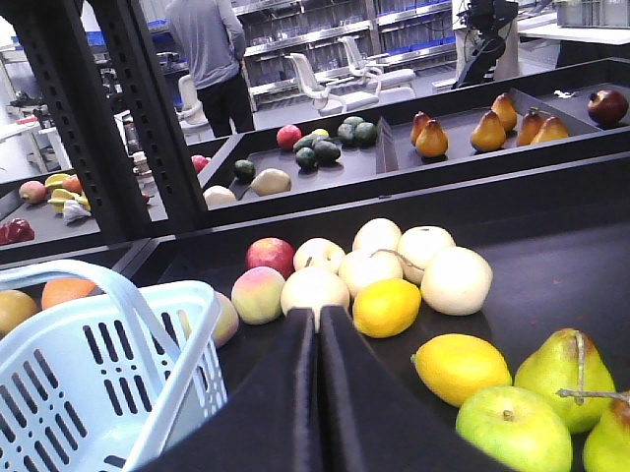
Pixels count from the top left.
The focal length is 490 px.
Out of the spot at [227, 220] and the spot at [49, 210], which is closer in?
[A] the spot at [227, 220] [B] the spot at [49, 210]
A
Out of the spot at [221, 32] and the spot at [471, 139], which is closer in?
[A] the spot at [221, 32] [B] the spot at [471, 139]
B
Out of the spot at [598, 193] and the spot at [285, 126], which is closer in?
[A] the spot at [598, 193] [B] the spot at [285, 126]
A
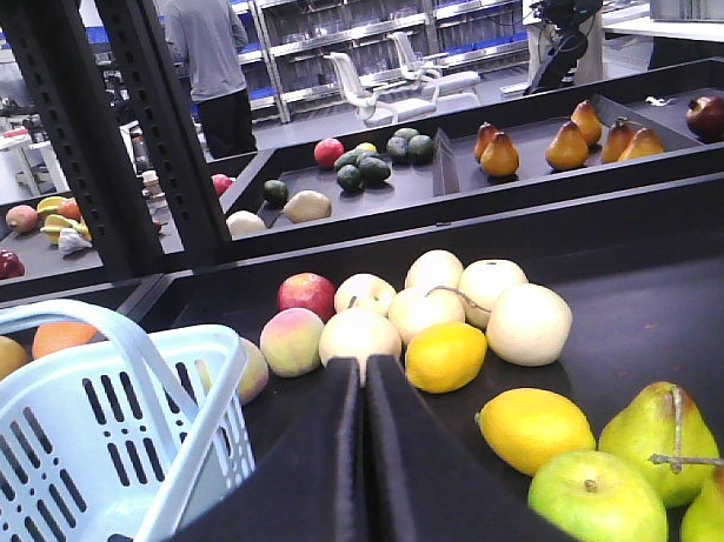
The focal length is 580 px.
Out of the spot at [458, 281] and the spot at [516, 241], which is closer in?
[A] the spot at [516, 241] [B] the spot at [458, 281]
B
Out of the spot at [450, 373] and the spot at [115, 253], which is closer in?
[A] the spot at [115, 253] [B] the spot at [450, 373]
B
Out of the spot at [639, 231] and the spot at [286, 396], which is closer in?
[A] the spot at [639, 231] [B] the spot at [286, 396]
B
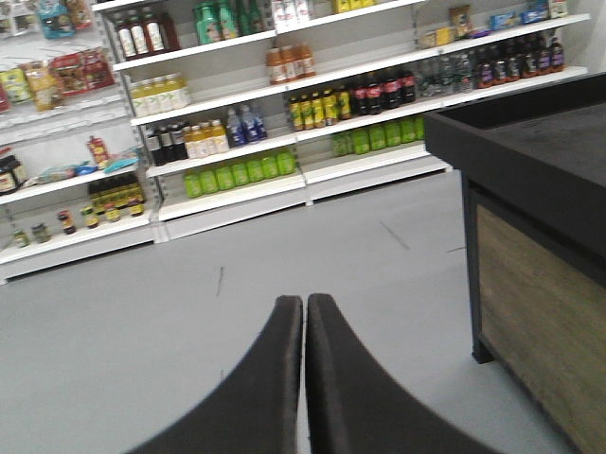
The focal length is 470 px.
Out of the spot at [477, 125] and the spot at [228, 190], which is closer in?
[A] the spot at [228, 190] [B] the spot at [477, 125]
B
Out of the spot at [385, 59] and the spot at [543, 422], which is closer in?
[A] the spot at [385, 59] [B] the spot at [543, 422]
B
Out of the spot at [339, 16] and the spot at [294, 265], which is closer in?
[A] the spot at [339, 16] [B] the spot at [294, 265]
B
